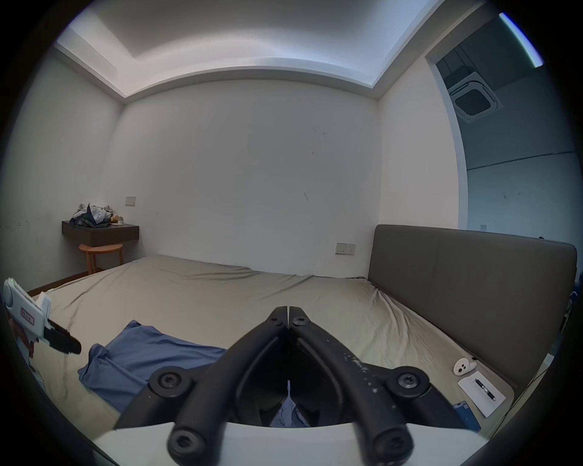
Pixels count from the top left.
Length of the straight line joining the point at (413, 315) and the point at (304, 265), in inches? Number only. 36.0
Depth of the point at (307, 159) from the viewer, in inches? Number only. 53.9
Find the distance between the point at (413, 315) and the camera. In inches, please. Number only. 29.7
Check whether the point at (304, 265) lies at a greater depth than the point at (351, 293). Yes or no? Yes.
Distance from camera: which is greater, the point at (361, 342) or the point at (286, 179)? point at (286, 179)
